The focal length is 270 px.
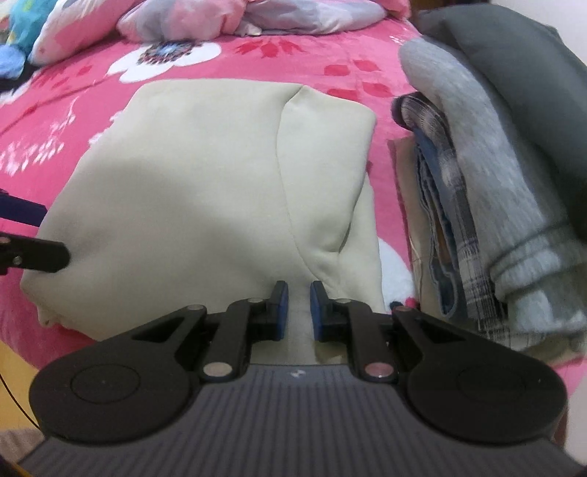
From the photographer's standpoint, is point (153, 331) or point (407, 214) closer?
point (153, 331)

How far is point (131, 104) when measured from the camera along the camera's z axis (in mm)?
170

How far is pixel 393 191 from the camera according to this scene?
202 mm

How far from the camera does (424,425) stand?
0.04 m

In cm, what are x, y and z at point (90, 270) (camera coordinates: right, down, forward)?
(-11.0, 2.1, 11.4)

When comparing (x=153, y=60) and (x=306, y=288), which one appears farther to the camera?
(x=153, y=60)

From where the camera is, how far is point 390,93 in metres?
0.32

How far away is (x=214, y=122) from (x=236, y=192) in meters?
0.06

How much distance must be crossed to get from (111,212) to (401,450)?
0.16 meters

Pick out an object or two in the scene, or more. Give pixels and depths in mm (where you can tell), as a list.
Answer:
- pink flowered bedspread (66, 98)
- cream garment (191, 191): 130 mm

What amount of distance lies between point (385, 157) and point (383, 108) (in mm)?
107

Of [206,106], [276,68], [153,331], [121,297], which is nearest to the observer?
[153,331]

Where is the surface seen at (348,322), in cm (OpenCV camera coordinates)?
(1.6, 2.9, 8.2)

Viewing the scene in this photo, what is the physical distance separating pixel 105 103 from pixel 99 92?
2.26 inches

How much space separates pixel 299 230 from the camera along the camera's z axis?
12.7 cm

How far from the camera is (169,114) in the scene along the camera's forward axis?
0.16m

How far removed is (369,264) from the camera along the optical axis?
0.13 metres

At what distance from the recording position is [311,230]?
0.13 m
